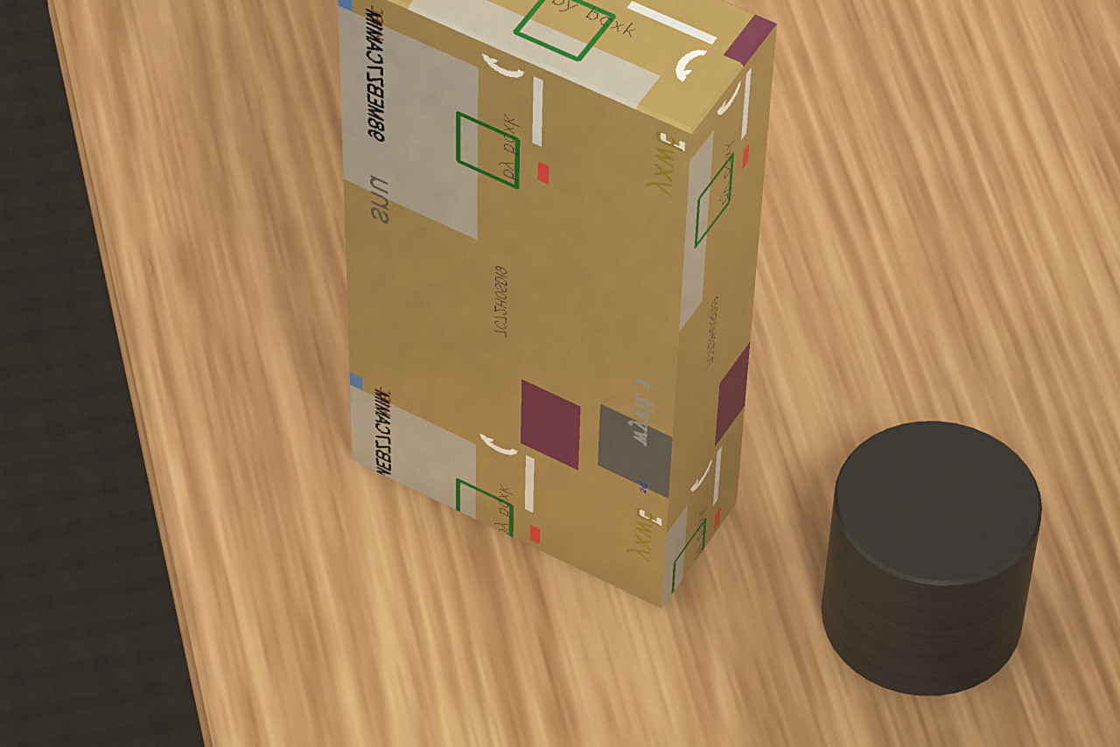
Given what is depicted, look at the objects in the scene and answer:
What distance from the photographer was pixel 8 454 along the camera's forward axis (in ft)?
6.477

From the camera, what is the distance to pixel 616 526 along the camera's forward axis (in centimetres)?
98.1

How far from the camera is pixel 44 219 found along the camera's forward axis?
2067mm

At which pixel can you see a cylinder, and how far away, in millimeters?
(930, 557), 951 millimeters

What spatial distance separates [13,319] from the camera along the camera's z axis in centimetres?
202.6

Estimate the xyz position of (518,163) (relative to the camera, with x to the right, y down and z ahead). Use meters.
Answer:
(-0.009, -0.045, 0.905)

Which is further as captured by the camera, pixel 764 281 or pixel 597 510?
pixel 764 281

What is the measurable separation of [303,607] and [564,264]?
0.407 feet

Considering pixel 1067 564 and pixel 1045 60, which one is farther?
pixel 1045 60

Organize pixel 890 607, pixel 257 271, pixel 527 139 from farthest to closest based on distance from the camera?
pixel 257 271
pixel 890 607
pixel 527 139

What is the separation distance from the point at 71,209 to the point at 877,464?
1152 mm

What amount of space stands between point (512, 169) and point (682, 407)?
0.237 ft

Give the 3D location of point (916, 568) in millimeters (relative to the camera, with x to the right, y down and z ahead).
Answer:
(80, 44, 949)

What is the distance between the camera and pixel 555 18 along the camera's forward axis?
886mm

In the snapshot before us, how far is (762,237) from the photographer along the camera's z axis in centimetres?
107.1

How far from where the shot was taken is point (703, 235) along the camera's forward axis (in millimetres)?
903

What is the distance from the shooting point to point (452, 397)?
98.0 centimetres

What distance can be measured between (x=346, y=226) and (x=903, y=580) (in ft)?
0.489
